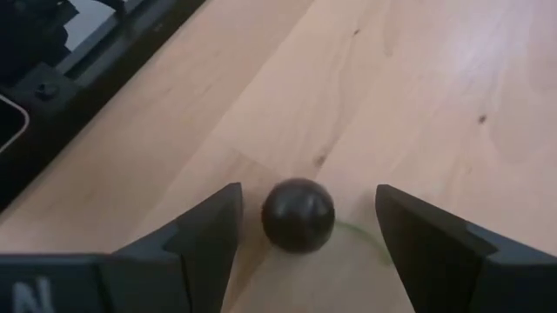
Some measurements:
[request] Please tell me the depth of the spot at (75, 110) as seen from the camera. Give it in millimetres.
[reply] 111 millimetres.
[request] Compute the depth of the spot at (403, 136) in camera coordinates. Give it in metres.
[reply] 0.120 metres.
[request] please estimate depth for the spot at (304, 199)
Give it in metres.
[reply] 0.096 metres.
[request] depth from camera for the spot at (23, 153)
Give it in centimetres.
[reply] 10.2 centimetres.
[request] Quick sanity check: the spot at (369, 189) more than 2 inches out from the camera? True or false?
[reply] True.
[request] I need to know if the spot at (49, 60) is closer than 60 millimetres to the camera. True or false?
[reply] False.
